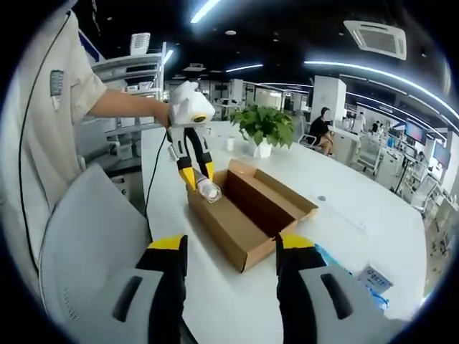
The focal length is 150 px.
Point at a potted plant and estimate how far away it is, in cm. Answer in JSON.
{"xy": [264, 125], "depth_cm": 74.3}
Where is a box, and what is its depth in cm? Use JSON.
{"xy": [251, 211], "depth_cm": 43.9}
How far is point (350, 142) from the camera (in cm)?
227.6
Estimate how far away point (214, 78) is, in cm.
598.6
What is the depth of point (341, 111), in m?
4.198
